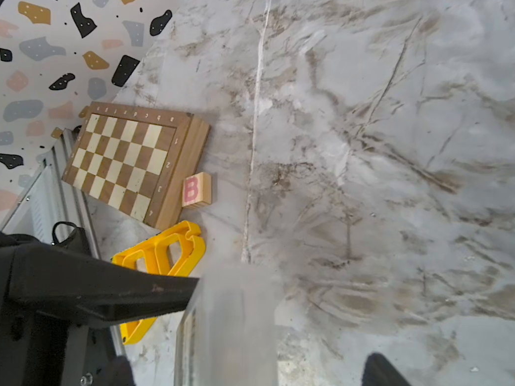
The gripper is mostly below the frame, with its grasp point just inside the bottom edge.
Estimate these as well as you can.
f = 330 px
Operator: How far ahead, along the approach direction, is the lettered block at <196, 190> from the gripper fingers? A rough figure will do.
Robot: That'd be 9 in.
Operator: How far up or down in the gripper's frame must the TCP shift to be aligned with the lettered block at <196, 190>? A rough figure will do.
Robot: Move 3 in down.
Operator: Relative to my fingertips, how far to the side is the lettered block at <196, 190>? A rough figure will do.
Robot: About 2 in to the left.
